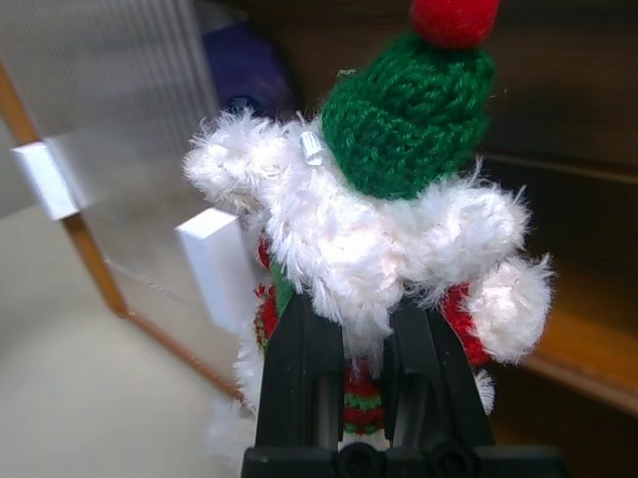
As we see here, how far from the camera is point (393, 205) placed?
0.281ft

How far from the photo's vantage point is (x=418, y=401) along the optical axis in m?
0.074

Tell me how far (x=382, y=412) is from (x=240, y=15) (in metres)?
0.392

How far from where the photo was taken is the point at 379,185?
0.276ft

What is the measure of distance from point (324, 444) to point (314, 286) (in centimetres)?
2.8

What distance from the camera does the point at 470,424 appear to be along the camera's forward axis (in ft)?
0.221

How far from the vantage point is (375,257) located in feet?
0.275

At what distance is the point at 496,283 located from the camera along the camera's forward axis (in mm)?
95

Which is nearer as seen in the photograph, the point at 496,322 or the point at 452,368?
the point at 452,368

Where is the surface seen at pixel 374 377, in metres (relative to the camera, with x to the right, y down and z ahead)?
(0.011, 0.028, 0.087)

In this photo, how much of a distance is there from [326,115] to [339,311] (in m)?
0.040

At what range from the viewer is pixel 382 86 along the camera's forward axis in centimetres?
7.8

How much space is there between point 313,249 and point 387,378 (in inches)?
1.11

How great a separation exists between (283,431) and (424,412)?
2.4cm

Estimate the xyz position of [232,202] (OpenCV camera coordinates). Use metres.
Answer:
(-0.020, -0.009, 0.099)

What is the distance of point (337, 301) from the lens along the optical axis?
0.082 meters

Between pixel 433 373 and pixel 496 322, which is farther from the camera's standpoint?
pixel 496 322

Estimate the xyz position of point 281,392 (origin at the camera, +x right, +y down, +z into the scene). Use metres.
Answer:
(-0.006, 0.025, 0.070)

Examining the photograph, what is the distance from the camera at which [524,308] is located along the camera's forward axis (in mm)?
95
